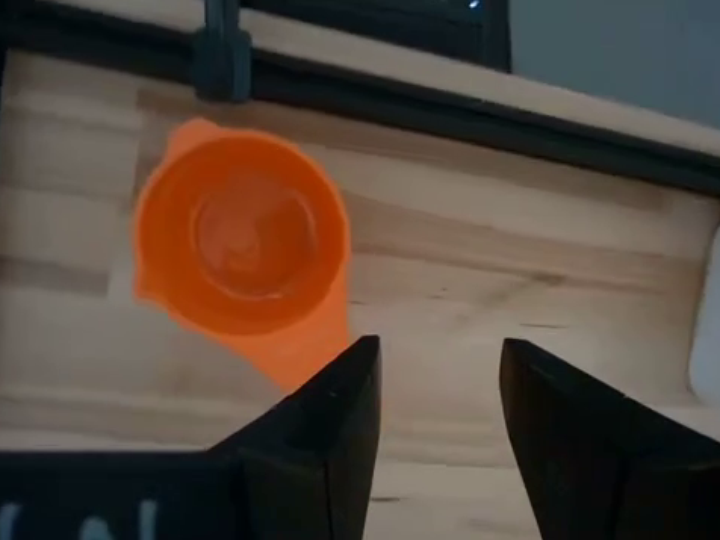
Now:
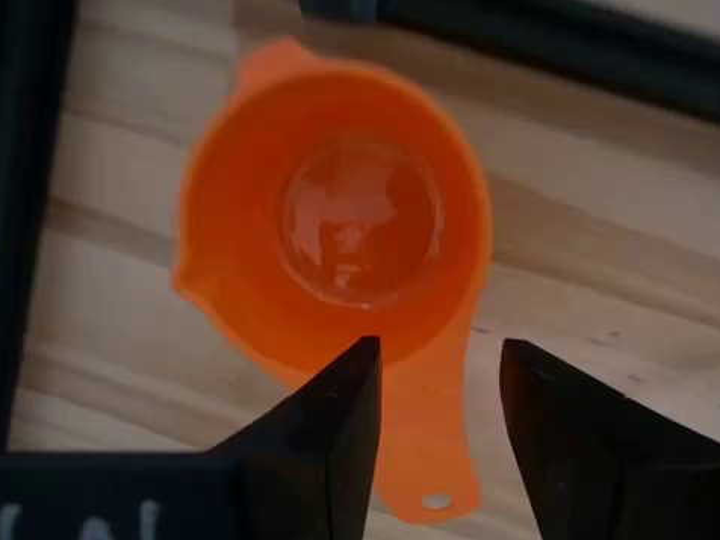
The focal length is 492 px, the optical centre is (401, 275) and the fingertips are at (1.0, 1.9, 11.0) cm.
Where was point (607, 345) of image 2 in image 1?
[442, 298]
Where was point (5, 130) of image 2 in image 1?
out of view
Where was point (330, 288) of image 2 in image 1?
[238, 287]
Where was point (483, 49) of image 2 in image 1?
[324, 111]
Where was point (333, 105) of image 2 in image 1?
[230, 158]
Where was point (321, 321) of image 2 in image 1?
[237, 312]
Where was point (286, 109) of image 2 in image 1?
[198, 164]
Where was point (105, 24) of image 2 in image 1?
[24, 111]
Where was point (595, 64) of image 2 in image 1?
[396, 115]
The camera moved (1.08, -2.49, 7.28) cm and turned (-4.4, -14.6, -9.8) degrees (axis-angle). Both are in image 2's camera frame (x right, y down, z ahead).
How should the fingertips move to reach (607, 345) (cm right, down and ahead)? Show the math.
Match in image 1: (442, 298)
Lens distortion: small
With the camera's turn undone = (442, 298) rotated by (4.4, 14.6, 9.8) degrees = (572, 279)
Parallax in y = 279 - 345 = -66 px
Pixels from centre = 279 - 275 = 4 px
Depth = (focal length * move down - pixels from centre * move ahead) / parallax = (492 * (-2.49) - 4 * 7.28) / (-66) = (-1225.08 - 29.12) / (-66) = -1254.2 / (-66) = 19.0 cm
Right of the camera = (x - centre x) * depth / focal length = (607 - 401) * 19.0 / 492 = 8.0 cm
Down from the camera = (y - centre y) * depth / focal length = (345 - 275) * 19.0 / 492 = 2.7 cm
Offset = (right, down, depth) - fingertips = (8.0, 2.7, 19.0) - (1.0, 1.9, 11.0) = (7.0, 0.8, 8.0) cm
Between the fingers? no
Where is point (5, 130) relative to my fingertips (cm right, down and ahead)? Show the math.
Match in image 1: out of view, so can't triangulate
Estimated depth ~ 16.5 cm
Right of the camera ~ -13.5 cm
Down from the camera ~ -4.9 cm
Offset = (right, down, depth) - fingertips = (-13.5, -4.9, 16.5) - (1.0, 1.9, 11.0) = (-14.5, -6.8, 5.5) cm
Between the fingers? no
